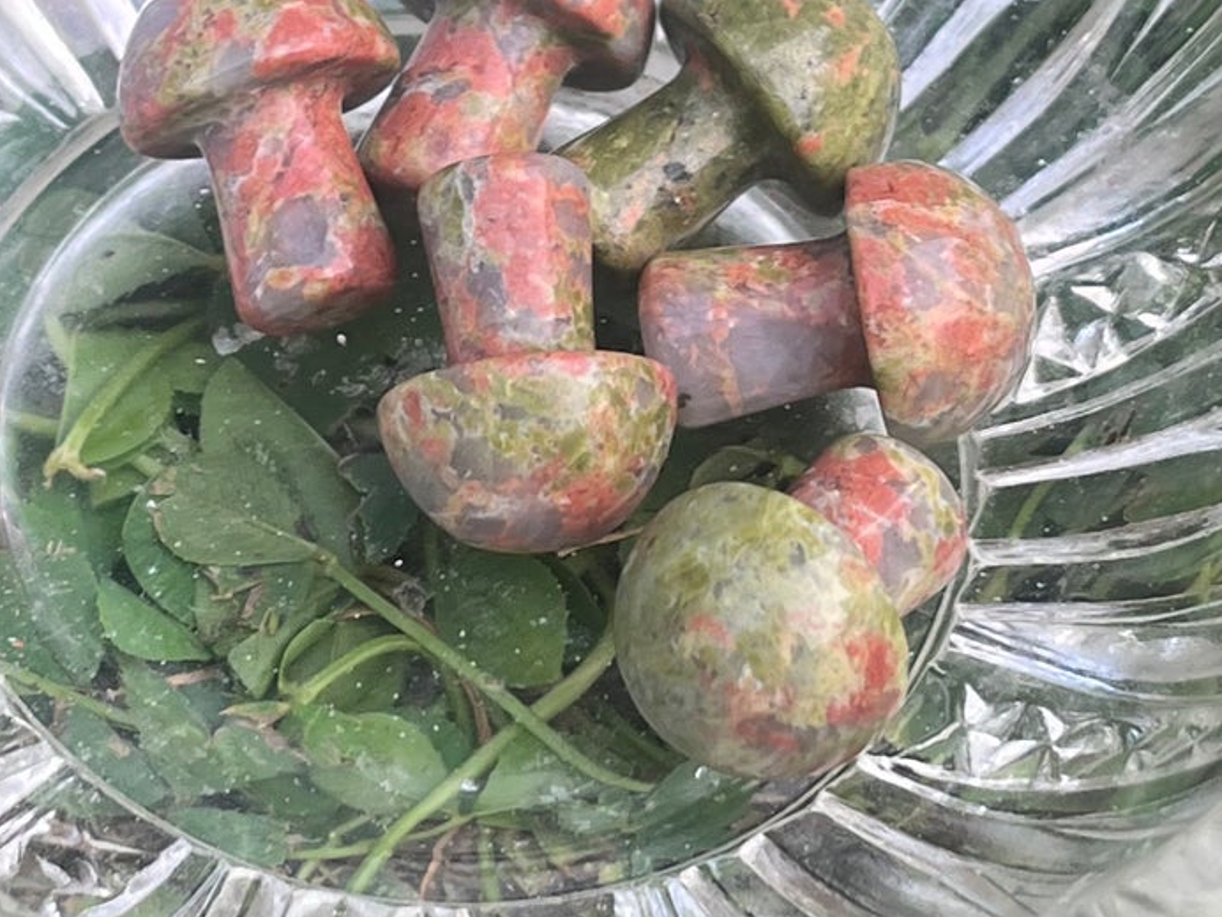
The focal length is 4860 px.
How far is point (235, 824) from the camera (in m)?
0.418
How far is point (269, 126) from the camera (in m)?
0.422
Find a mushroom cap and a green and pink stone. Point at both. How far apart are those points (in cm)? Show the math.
Mushroom cap: at (758, 635), depth ≈ 39.2 cm
Green and pink stone: at (523, 370), depth ≈ 40.3 cm
Offset across the image ≈ 2.8 cm
Depth offset = 40.3 - 39.2 = 1.1 cm
Straight-line distance = sqrt(offset across the image^2 + depth offset^2) = sqrt(2.8^2 + 1.1^2) = 3.0 cm
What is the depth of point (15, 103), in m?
0.459
